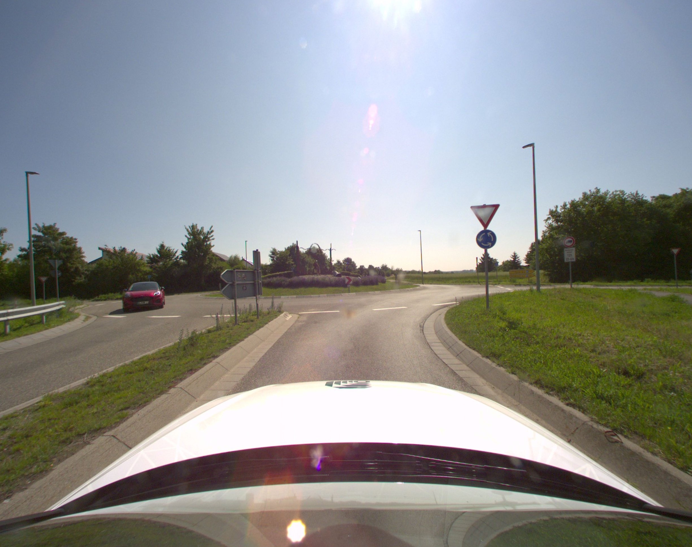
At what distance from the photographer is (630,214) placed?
37.9 metres

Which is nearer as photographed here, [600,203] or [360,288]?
[360,288]

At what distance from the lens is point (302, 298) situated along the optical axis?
17011 mm

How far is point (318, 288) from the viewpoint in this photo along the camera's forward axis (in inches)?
843

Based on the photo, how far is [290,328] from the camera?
7880 mm

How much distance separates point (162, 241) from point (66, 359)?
43887 millimetres

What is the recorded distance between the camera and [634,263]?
4021 centimetres

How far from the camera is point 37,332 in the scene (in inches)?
322

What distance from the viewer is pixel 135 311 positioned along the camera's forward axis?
14.1 meters

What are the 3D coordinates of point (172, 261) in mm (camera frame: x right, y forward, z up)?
(-27909, 43645, 1923)

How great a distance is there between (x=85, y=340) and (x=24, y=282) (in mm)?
51269

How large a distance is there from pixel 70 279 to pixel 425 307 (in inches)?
2056

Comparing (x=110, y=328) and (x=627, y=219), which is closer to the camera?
(x=110, y=328)

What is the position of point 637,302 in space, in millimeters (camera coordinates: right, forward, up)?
(13849, 13129, -1385)

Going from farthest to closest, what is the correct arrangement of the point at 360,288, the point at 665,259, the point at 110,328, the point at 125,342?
the point at 665,259
the point at 360,288
the point at 110,328
the point at 125,342

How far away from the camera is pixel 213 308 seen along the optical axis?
1371cm

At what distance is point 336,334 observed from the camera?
23.6 feet

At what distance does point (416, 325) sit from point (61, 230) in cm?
5539

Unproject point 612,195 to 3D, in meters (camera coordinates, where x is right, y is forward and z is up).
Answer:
(38.59, 40.08, 11.11)

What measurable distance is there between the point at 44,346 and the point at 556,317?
42.6ft

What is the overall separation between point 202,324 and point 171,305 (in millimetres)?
9126

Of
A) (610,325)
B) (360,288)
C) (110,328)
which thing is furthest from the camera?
(360,288)
